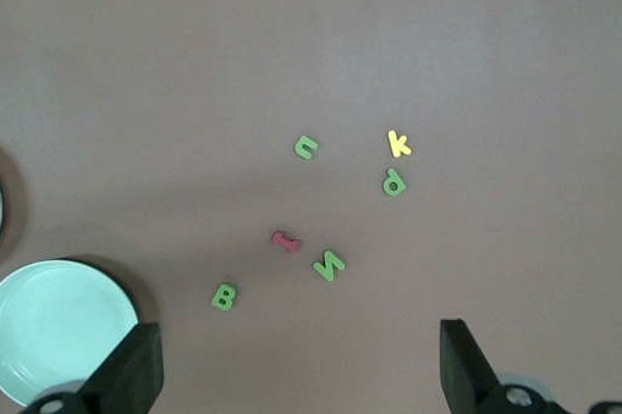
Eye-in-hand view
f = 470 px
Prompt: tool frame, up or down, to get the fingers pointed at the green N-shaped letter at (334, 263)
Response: Down.

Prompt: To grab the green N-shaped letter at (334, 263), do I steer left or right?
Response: Right.

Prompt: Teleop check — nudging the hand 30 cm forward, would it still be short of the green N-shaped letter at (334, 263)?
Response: Yes.

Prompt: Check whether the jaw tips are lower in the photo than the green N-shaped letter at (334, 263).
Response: Yes.

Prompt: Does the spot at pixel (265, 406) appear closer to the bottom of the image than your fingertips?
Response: Yes.

